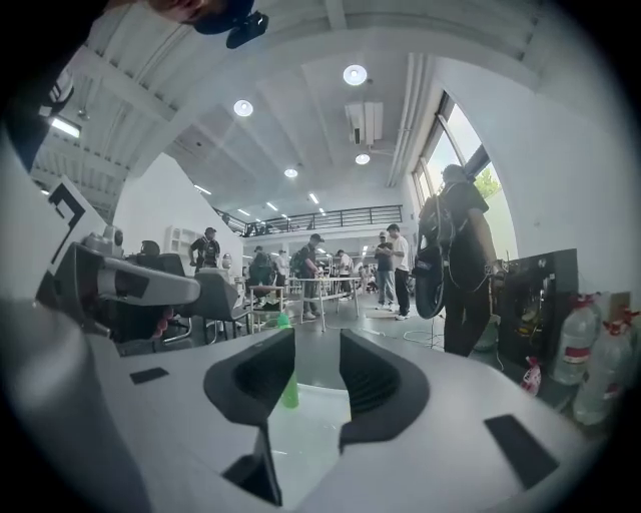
Tell me how far into the scene the surface at (303,128) sits, measured from the camera.
Answer:
Around 4.13m
Depth-wise, the surface at (310,127) or the surface at (405,271): which comes first?
Answer:
The surface at (405,271)
Depth estimate for the surface at (241,126), please.
Answer:
Around 3.72m
So how far away from us is the surface at (245,228) in this picture?
Answer:
Around 7.55m
How far away does the surface at (297,345) sit from the point where this was shot?
Answer:
Around 1.60m
How far away does the surface at (316,120) sit from the point where this was shot?
Answer:
Around 3.84m
Kindly provide the distance between the surface at (245,228) and the surface at (241,126).
Answer:
Around 4.97m
